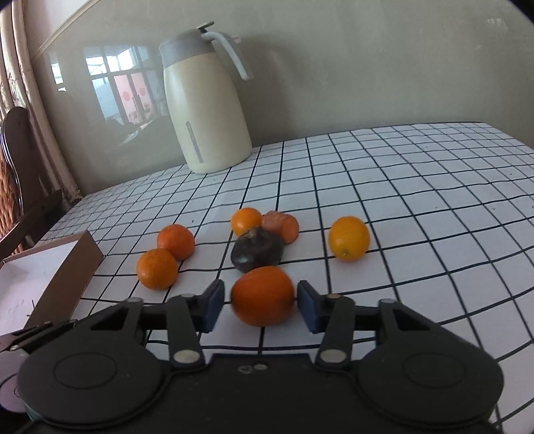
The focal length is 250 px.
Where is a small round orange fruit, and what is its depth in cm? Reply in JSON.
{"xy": [349, 238], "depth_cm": 17.5}
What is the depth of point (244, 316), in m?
0.129
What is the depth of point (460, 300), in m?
0.125
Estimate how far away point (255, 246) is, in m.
0.196
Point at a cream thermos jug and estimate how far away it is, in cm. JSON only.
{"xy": [203, 101], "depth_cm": 37.1}
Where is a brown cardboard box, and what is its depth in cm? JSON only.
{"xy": [56, 303], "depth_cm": 18.8}
